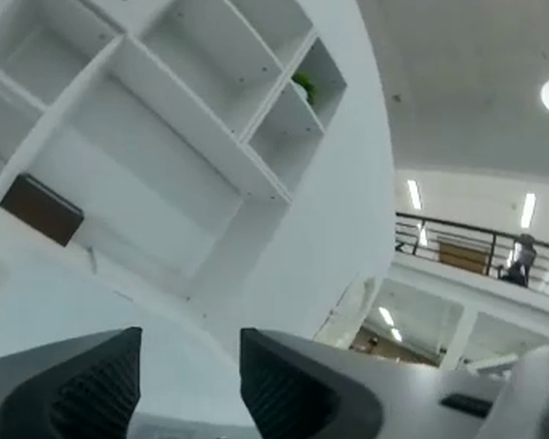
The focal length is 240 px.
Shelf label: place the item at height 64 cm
<question>What is the distance between the camera and the spot at [207, 322]? Answer in a sentence.</question>
<answer>Relative to the camera, the spot at [207, 322] sits at a depth of 72.3 cm.</answer>
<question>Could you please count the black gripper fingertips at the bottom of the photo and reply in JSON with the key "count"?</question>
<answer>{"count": 2}</answer>
<question>Checking: how far is the small dark box at [42, 212] from my camera right now? Answer in a sentence.</question>
<answer>The distance between the lens and the small dark box at [42, 212] is 38.9 cm.</answer>
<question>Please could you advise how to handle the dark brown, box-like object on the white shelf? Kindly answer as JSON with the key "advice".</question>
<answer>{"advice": "Grip it gently by opposite sides, lift it clear of the shelf before moving it, and avoid bumping the white panels."}</answer>
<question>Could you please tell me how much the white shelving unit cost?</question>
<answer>Sorry, the photo can't show its price.</answer>
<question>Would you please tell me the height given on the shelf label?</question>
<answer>64 cm</answer>
<question>I'm trying to figure out if the spot at [386, 53] or the spot at [209, 140] is closer to the camera. Which? Answer in a sentence.</question>
<answer>In the depth comparison of the spot at [386, 53] and the spot at [209, 140], the closer one is the spot at [209, 140].</answer>
